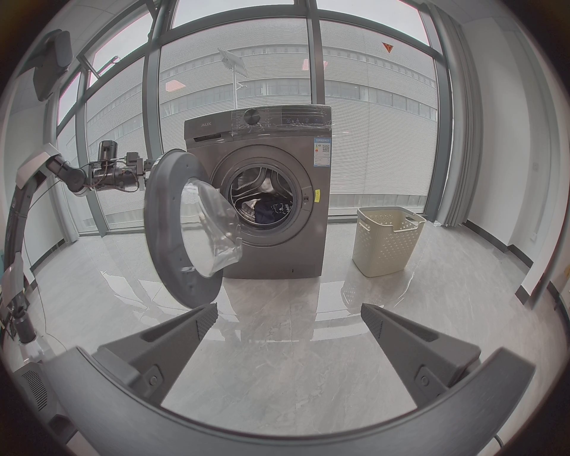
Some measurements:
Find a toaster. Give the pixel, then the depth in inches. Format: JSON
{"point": null, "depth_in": null}
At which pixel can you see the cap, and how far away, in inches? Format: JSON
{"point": null, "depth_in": null}
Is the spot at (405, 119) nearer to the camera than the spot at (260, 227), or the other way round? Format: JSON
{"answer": "spot at (260, 227)"}
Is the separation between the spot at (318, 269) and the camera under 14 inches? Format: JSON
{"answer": false}
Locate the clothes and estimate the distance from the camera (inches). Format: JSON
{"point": [270, 209], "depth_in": 32.1}
